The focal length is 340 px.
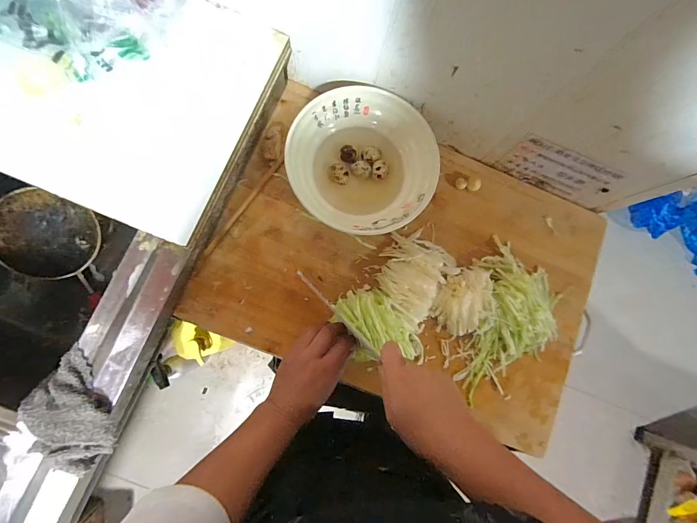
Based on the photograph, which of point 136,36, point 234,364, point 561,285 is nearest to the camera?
point 136,36

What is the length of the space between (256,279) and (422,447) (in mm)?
300

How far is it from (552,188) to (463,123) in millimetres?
195

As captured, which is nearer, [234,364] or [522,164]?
[522,164]

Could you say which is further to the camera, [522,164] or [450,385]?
[522,164]

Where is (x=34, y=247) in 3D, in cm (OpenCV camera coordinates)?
(-55.5, -2.4, 60.5)

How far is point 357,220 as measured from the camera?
1.510 feet

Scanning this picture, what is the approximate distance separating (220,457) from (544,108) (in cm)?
51.9

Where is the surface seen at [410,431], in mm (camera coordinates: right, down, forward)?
(59, 160, 323)

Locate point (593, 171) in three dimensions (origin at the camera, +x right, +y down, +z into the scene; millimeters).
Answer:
(333, -122, 466)

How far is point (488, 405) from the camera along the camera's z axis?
1.613ft

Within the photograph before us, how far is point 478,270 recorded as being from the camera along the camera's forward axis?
49.4 centimetres

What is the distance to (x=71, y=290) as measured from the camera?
2.190ft

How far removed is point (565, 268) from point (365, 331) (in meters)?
0.35

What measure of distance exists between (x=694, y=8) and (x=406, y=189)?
300 millimetres

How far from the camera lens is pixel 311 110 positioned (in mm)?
454

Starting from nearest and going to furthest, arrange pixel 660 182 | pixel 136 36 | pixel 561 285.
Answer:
pixel 136 36 → pixel 660 182 → pixel 561 285

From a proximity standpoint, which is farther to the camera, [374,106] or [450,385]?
[374,106]

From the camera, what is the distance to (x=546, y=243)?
54.0 centimetres

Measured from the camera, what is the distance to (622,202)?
514mm

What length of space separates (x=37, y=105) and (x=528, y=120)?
0.57m

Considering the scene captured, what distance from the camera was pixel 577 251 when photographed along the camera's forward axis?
0.54 metres

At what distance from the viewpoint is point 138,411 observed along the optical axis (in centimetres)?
108.2
